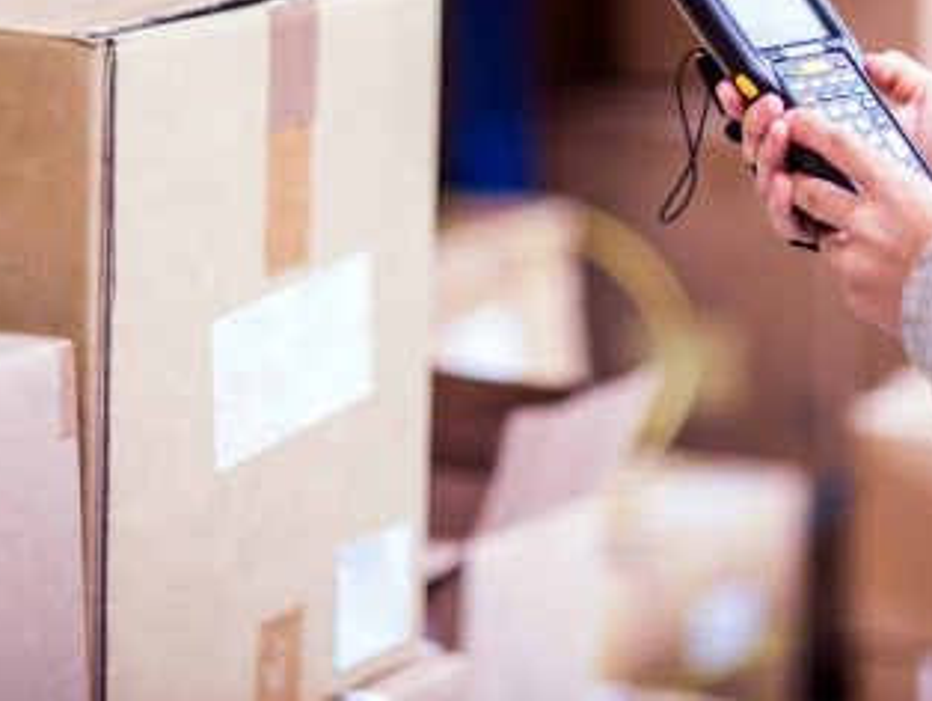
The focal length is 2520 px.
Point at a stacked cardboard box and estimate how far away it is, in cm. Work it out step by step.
Location: (512, 289)
Edges: (497, 197), (523, 381)
Apparent size = √((523 - 497)² + (381 - 197)²) = 186 px
Actual size ≈ 19.3 cm
Depth = focal length × actual size / apparent size = 2520 × 19.3 / 186 = 261.5 cm
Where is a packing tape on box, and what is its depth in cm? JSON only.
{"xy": [289, 132], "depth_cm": 152.2}
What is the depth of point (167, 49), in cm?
144.0
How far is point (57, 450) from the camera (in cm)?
141.6
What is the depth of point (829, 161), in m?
1.395
